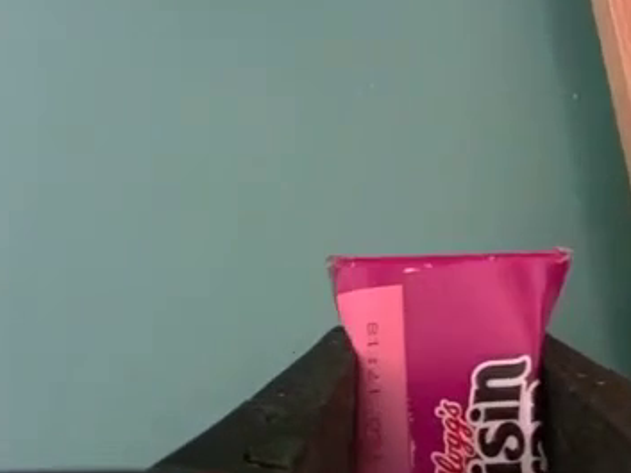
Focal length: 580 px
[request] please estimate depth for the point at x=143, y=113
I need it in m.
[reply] 0.241
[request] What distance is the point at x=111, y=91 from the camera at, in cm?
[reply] 24.4
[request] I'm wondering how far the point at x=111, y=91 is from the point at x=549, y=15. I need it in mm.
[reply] 187
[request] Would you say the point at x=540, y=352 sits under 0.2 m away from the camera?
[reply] yes
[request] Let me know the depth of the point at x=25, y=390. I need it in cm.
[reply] 21.6
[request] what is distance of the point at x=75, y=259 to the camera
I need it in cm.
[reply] 22.7
